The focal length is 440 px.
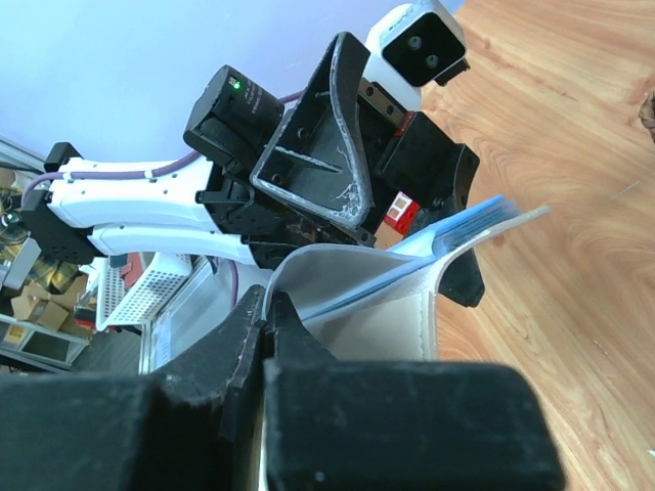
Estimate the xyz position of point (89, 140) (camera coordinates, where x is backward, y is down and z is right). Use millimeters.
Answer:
(-675, -170, -386)

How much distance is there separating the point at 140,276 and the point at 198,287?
0.127 metres

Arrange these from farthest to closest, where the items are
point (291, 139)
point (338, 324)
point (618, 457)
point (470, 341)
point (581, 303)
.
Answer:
point (470, 341)
point (581, 303)
point (618, 457)
point (291, 139)
point (338, 324)

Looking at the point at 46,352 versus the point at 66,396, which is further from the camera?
the point at 46,352

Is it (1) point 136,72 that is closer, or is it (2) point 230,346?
(2) point 230,346

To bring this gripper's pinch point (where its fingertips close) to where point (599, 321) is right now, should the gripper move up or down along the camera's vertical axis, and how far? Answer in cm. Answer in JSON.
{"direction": "down", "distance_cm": 4.0}

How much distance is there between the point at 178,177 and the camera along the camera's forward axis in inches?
16.03

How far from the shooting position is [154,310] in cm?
93.8

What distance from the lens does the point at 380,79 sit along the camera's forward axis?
0.962 ft

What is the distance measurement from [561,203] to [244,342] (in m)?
0.387

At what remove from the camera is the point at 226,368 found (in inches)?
3.16

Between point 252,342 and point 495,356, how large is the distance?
0.341m

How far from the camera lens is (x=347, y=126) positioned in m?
0.223

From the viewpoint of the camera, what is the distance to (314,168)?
0.231 metres

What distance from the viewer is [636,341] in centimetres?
32.5

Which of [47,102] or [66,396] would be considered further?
[47,102]

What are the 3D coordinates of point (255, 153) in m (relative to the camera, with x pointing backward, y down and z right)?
(-0.332, -0.070, -0.056)

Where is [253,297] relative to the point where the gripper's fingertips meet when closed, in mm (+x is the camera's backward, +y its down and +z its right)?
(13, -1, -3)

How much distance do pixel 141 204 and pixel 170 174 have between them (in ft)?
0.134

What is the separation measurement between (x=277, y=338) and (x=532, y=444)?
7.1 centimetres

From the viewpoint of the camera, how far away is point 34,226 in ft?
1.456

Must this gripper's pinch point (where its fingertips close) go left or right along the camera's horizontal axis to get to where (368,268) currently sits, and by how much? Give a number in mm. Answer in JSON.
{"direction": "right", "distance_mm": 34}

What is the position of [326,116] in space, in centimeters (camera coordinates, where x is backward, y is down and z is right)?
(-24.6, -7.2, -0.1)

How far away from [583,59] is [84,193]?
20.15 inches

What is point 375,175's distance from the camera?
0.985 feet

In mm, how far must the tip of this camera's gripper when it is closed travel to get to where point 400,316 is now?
45

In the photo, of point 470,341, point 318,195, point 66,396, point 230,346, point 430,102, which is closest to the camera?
point 66,396
